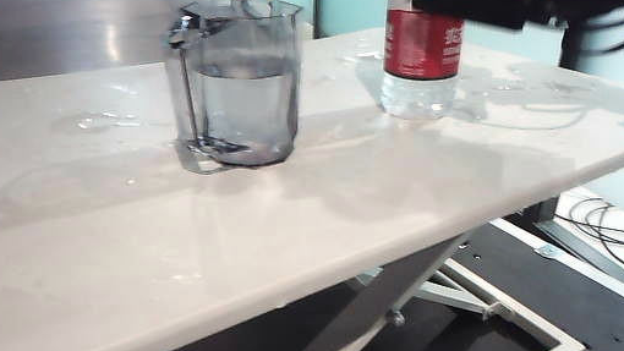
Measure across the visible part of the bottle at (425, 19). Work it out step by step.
True size ≈ 6.0 cm
Edge pixels: (387, 17), (462, 22)
Apparent size = √((462 − 387)² + (22 − 17)²) = 75 px
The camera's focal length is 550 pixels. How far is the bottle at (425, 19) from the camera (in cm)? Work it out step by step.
Distance from the camera = focal length × true size / apparent size = 550 × 6.0 / 75 = 44.0 cm
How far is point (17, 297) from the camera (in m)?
0.265
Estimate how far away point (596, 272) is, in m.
0.805
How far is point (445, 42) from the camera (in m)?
0.449
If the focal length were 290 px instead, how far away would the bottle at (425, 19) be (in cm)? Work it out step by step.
Distance from the camera = focal length × true size / apparent size = 290 × 6.0 / 75 = 23.2 cm
